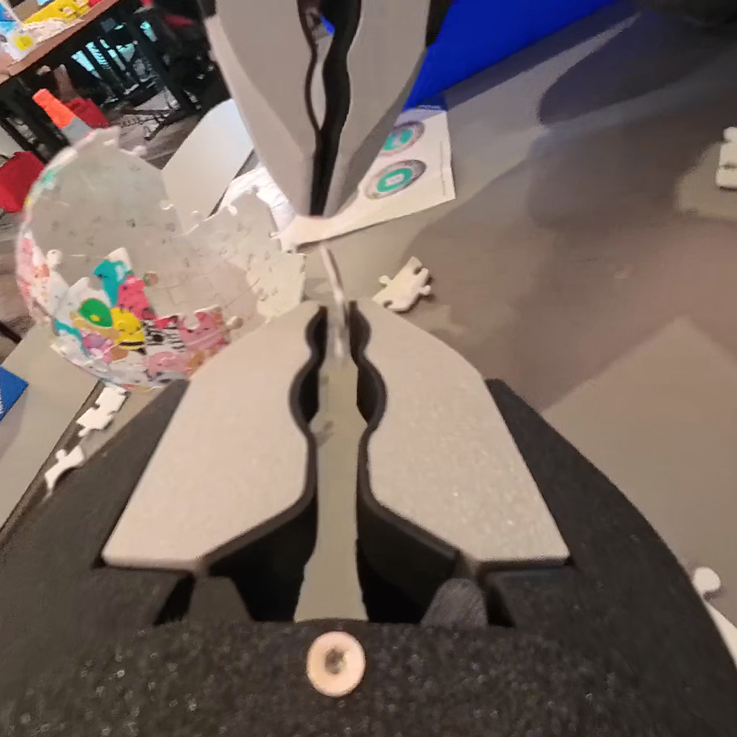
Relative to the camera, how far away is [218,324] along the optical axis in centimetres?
18.2

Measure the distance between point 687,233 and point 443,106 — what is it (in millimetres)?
225

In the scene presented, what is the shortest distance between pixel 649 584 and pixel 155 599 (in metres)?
0.063

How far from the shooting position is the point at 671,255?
202 millimetres

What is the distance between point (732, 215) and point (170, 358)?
0.791 feet

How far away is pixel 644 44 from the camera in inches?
11.79

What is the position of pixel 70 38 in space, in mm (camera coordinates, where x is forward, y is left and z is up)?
(2200, 1547, 1716)

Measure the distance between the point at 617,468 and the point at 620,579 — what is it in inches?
4.33

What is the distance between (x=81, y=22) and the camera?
1984 millimetres

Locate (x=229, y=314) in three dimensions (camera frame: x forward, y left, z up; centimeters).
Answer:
(18.6, 5.8, 2.4)

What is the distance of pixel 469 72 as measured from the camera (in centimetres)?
36.3

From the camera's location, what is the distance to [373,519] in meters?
0.071

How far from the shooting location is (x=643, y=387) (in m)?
0.175

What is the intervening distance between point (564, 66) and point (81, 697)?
15.86 inches

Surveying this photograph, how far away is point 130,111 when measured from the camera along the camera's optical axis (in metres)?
3.655

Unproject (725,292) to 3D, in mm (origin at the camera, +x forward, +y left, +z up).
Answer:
(184, -134, 30)

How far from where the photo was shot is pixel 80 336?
0.578 feet
